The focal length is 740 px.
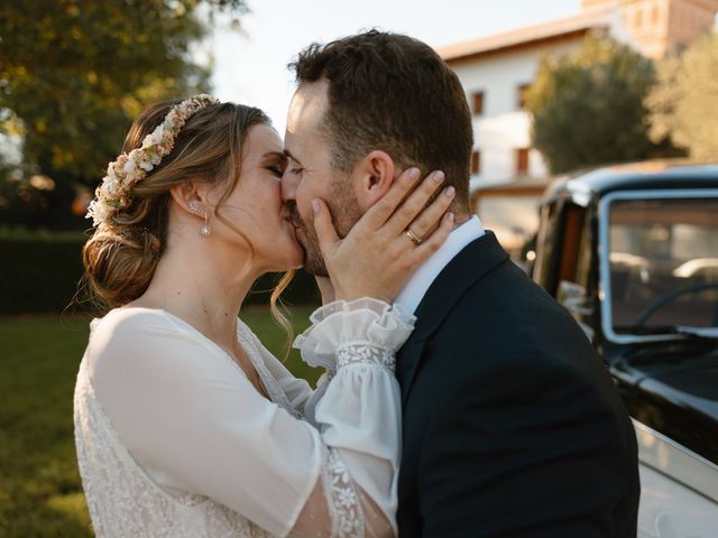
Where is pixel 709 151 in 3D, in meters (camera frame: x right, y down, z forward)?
(10.46, -3.50, 22.00)

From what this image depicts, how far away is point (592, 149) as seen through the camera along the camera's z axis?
1128 inches

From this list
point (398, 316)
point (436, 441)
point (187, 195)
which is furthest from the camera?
point (187, 195)

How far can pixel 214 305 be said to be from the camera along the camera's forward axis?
7.74ft

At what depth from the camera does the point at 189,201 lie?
2328 mm

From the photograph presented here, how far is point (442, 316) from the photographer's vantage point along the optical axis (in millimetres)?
1813

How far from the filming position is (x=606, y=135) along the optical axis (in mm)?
28500

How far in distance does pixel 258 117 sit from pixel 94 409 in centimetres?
108

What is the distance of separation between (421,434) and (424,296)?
0.41 metres

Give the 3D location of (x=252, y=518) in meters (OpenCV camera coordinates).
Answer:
(-0.25, 0.59, 1.76)

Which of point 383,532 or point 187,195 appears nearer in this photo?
point 383,532

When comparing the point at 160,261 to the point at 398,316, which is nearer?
the point at 398,316

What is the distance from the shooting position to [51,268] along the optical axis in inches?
677

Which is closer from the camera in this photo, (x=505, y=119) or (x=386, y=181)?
(x=386, y=181)

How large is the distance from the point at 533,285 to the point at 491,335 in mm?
317

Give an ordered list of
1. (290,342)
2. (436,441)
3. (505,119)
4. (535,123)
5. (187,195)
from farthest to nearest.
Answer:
(505,119) → (535,123) → (290,342) → (187,195) → (436,441)

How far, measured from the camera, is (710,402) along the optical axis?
240 cm

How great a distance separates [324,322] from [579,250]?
2.42 meters

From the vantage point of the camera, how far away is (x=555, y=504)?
1472 mm

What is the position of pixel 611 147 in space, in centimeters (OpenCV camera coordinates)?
(986, -474, 2873)

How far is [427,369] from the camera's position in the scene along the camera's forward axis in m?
1.74

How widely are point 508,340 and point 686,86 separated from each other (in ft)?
79.0

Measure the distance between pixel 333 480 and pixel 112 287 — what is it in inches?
42.4
